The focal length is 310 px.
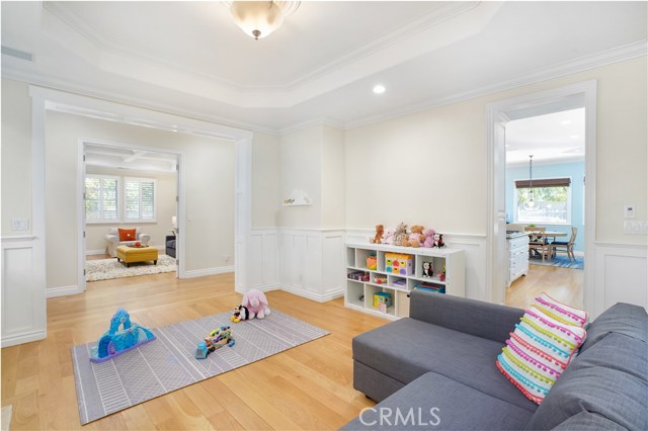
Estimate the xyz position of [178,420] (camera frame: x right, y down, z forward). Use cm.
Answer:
(-88, 124, 188)

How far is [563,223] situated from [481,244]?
7747 millimetres

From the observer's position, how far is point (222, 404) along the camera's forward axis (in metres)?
2.04

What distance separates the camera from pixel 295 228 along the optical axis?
475cm

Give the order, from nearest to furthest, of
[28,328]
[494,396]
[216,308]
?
1. [494,396]
2. [28,328]
3. [216,308]

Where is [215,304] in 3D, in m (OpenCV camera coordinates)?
(-1.48, 1.20, 4.21)

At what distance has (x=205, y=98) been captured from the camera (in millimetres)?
3611

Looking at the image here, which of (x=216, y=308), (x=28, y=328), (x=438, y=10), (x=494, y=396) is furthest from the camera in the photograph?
(x=216, y=308)

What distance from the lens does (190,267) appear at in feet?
19.2

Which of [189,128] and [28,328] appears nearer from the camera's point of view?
[28,328]

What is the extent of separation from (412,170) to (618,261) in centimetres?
209

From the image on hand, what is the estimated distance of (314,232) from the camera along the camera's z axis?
443 cm

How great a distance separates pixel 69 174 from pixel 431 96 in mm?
5347

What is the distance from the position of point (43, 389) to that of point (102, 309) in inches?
78.5

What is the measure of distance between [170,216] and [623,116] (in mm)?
10603

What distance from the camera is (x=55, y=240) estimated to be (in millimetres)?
4605

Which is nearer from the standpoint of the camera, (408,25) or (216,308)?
(408,25)

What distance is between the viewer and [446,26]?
8.07 ft

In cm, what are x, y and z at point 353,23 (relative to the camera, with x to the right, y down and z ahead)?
(24, -157, 254)

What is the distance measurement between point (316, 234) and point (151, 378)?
2.58m

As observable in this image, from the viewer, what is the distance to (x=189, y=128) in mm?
4129

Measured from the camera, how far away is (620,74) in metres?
2.55

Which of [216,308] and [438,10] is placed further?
[216,308]
